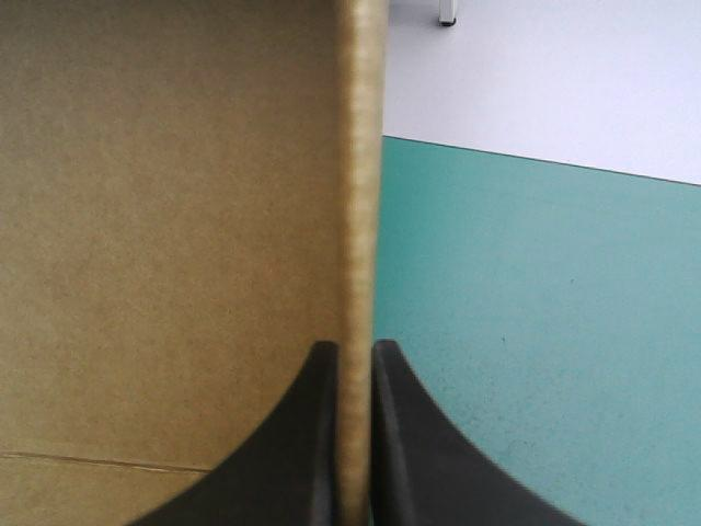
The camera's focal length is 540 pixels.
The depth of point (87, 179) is 16 cm.
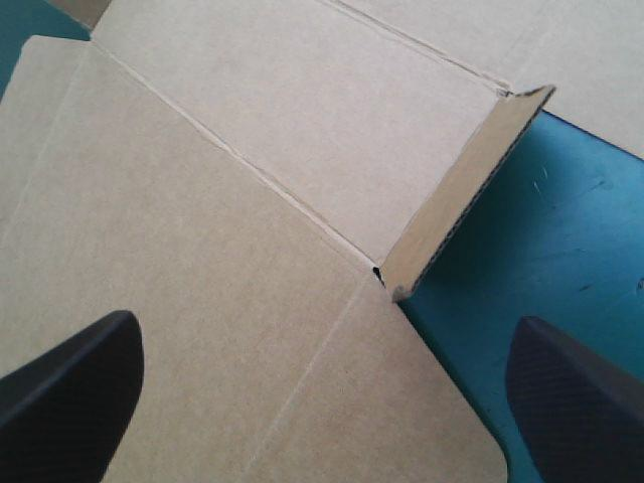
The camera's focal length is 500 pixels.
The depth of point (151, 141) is 33 cm.
